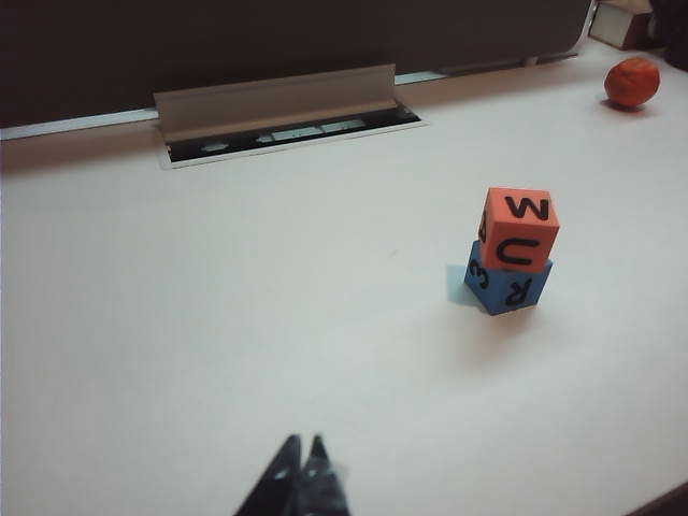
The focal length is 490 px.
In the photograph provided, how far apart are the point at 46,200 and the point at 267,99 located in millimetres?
327

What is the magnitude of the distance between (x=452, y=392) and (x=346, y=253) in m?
0.187

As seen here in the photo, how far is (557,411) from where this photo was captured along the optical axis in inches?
14.64

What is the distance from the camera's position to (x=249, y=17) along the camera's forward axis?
2.228 feet

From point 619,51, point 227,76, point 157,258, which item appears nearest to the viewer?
point 157,258

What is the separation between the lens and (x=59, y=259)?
0.488m

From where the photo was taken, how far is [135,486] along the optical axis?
0.321 m

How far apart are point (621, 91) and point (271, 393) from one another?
2.426 ft

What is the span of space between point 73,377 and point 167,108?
0.429 m

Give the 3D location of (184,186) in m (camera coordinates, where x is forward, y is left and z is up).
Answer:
(0.595, 0.205, 0.089)

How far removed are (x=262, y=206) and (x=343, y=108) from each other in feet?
0.976

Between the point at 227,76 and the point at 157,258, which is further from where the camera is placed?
the point at 227,76

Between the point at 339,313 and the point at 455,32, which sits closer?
the point at 339,313

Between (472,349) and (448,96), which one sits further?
(448,96)

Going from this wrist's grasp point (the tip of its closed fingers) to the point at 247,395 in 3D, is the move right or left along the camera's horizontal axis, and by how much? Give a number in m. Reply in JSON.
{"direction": "left", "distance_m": 0.072}

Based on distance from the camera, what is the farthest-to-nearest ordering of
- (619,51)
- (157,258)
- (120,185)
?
(619,51)
(120,185)
(157,258)

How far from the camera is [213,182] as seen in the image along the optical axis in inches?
23.83

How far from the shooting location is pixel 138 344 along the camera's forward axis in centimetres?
41.0

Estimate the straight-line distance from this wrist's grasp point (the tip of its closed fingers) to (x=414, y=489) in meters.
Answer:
0.261

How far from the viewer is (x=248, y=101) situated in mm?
721

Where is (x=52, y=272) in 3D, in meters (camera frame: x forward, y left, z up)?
(0.474, 0.290, -0.013)

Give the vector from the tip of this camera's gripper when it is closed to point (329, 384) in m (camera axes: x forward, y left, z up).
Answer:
(0.290, 0.009, -0.061)

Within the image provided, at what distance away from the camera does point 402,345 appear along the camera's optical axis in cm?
41.6

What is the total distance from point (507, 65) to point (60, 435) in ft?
3.045

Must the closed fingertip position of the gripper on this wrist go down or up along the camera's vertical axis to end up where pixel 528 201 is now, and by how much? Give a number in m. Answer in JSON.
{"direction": "up", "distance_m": 0.086}

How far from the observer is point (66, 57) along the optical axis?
62.7 centimetres

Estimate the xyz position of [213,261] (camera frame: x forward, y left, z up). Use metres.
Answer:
(0.492, 0.141, -0.002)
